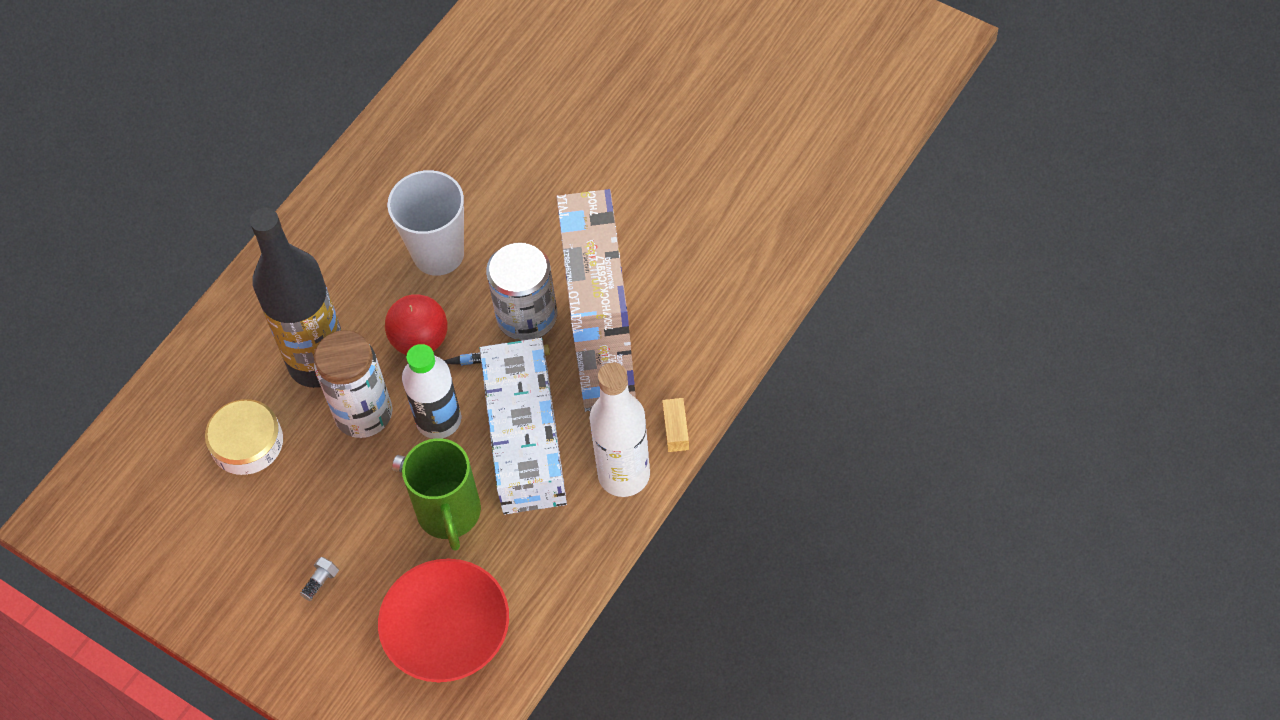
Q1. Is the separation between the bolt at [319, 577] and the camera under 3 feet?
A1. no

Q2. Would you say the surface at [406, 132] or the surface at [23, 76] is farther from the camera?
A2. I'd go with the surface at [23, 76].

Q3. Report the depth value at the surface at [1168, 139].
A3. Roughly 11.4 feet from the viewpoint.

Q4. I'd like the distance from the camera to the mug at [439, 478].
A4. I'd say 7.1 feet.

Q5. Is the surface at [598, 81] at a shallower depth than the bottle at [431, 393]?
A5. no

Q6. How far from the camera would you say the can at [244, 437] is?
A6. I'd estimate 7.2 feet.

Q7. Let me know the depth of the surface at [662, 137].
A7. Somewhere near 7.9 feet.

